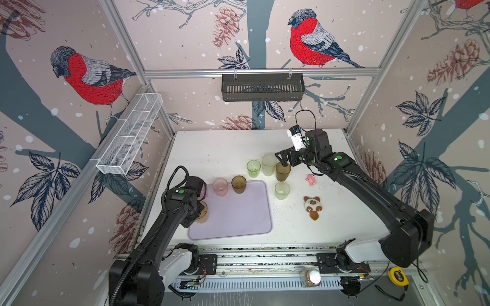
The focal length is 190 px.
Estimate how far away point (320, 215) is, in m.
0.870
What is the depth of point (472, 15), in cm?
54.7
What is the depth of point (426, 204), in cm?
70.4
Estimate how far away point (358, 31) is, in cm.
82.7
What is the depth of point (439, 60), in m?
0.644
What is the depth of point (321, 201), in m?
0.924
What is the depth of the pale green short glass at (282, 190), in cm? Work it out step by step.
Edges: (282, 181), (282, 200)
Physical size ≈ 9.4 cm
Apparent size = 200 - 181 = 19 px
Distance from the camera = focal length · physical size / apparent size = 190 · 9.4 / 19 = 94.0 cm
